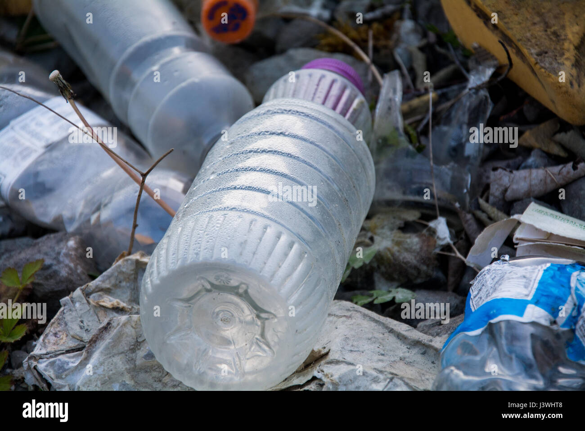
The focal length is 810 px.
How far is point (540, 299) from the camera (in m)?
0.321
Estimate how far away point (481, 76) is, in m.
0.451
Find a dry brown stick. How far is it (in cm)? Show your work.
Position in the image: (116, 158)
Edge pixels: (50, 75), (171, 216)
Size in the image = √((171 - 50)² + (216 - 75)²) = 186 px
Real size ≈ 8.7 cm
Distance = focal length × real size / size in the image = 810 × 8.7 / 186 = 37.9 cm
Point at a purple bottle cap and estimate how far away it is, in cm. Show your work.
Position in the image: (337, 70)
Edge pixels: (313, 60), (362, 83)
Size in the image = √((362 - 313)² + (83 - 60)²) = 54 px
Real size ≈ 3.0 cm
Distance = focal length × real size / size in the image = 810 × 3.0 / 54 = 45.0 cm
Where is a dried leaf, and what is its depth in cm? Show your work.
Position in the image: (543, 138)
Edge pixels: (523, 134), (568, 153)
Size in the image = √((568 - 523)² + (153 - 134)²) = 49 px
Real size ≈ 2.6 cm
Distance = focal length × real size / size in the image = 810 × 2.6 / 49 = 43.0 cm
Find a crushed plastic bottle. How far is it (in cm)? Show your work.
Position in the image: (262, 234)
Edge pixels: (189, 384), (346, 66)
Size in the image = √((346 - 189)² + (384 - 66)²) = 355 px
Real size ≈ 14.9 cm
Distance = focal length × real size / size in the image = 810 × 14.9 / 355 = 34.0 cm
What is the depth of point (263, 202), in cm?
34.7
